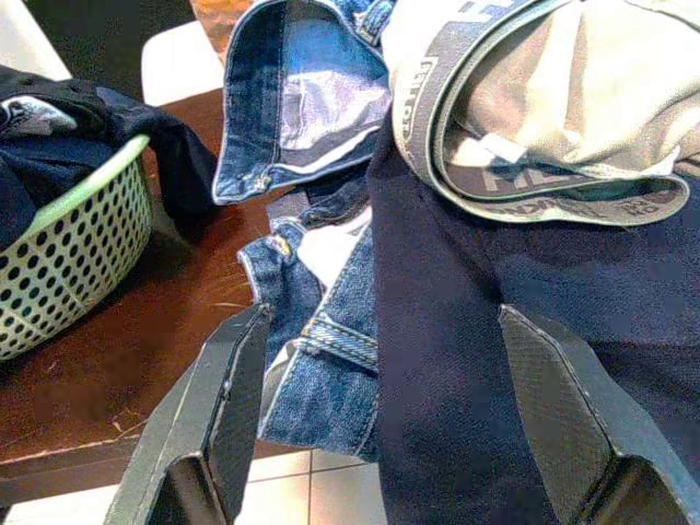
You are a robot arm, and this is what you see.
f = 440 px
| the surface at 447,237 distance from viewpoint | 18.6 cm |
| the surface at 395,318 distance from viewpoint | 16.7 cm |
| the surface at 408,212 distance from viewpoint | 19.5 cm |
